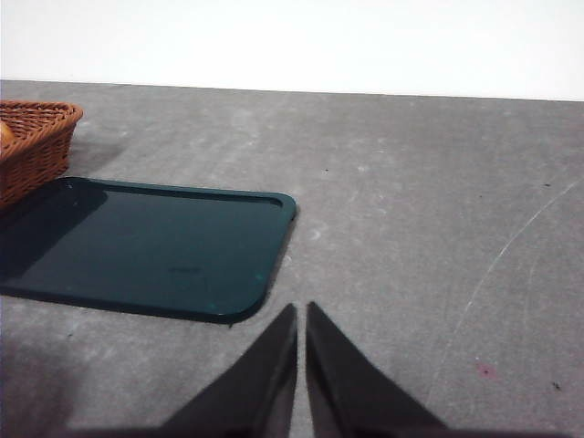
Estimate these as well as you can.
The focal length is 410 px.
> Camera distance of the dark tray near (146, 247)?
Around 34.1 centimetres.
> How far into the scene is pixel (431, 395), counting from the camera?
Around 22.7 centimetres.
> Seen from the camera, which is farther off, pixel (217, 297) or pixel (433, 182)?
Pixel (433, 182).
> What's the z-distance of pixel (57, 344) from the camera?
Around 26.3 centimetres.
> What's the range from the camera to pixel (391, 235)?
Around 35.2 centimetres.
